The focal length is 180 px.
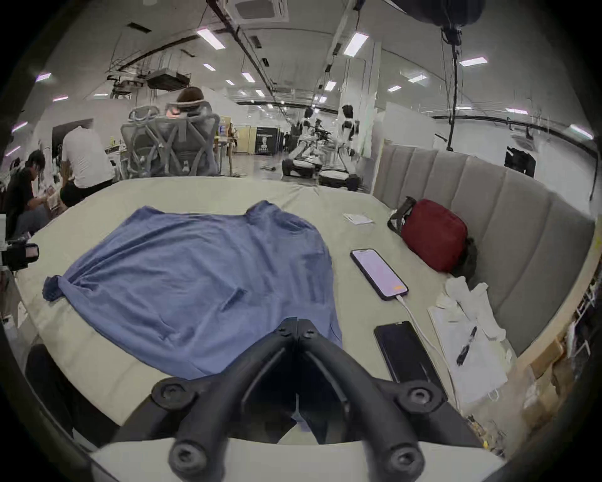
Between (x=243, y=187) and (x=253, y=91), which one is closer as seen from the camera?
(x=243, y=187)

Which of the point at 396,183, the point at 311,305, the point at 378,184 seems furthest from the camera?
the point at 378,184

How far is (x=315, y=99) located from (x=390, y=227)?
7472 mm

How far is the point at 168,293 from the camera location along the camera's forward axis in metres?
0.239

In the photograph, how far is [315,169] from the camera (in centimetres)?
372.0

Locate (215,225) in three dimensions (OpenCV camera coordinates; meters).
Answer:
(-0.239, -0.043, 0.462)

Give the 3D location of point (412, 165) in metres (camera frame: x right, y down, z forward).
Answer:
(0.496, -0.336, 0.651)

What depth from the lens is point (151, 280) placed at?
9.84 inches

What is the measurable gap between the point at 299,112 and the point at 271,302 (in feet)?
25.237

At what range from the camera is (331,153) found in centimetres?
346.3

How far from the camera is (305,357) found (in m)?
0.075

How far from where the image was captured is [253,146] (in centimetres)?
621.8

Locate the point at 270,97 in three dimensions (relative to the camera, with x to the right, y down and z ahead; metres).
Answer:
(-1.271, -5.881, 5.701)

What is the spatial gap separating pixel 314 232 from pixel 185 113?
122.7 centimetres

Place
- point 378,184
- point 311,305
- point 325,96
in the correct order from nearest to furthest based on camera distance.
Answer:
point 311,305 → point 378,184 → point 325,96

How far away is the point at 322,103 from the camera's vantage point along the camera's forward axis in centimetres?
560.9

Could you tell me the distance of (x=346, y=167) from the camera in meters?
2.835

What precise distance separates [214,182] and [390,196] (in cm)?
95.7

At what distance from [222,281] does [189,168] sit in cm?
130.7

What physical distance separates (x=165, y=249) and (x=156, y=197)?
18.97 inches

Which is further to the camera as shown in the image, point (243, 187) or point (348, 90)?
point (348, 90)

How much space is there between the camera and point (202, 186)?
2.618ft

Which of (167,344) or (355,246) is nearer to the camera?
(167,344)
